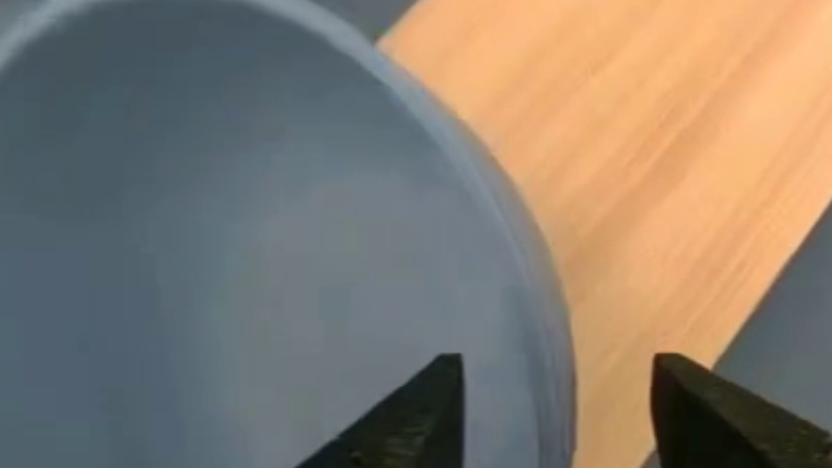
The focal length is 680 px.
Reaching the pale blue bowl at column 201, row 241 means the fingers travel 89 millimeters to the left, 1 millimeter up and 73 millimeters forward.
